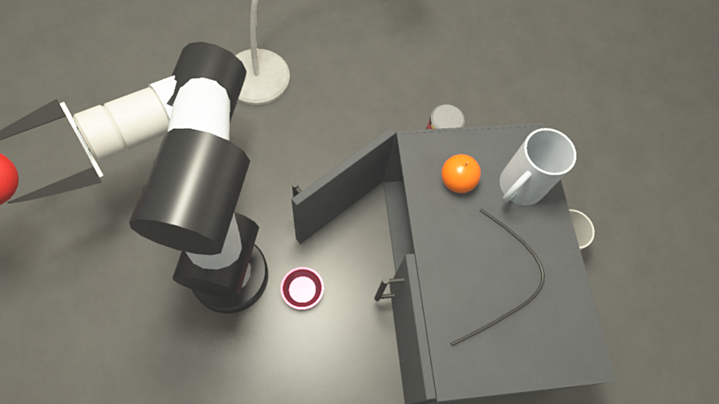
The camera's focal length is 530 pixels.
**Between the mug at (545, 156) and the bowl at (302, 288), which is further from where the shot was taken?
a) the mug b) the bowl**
b

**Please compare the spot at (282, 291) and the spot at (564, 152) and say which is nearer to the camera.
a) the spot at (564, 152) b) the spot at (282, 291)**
a

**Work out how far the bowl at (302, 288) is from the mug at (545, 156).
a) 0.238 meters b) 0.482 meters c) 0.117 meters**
b

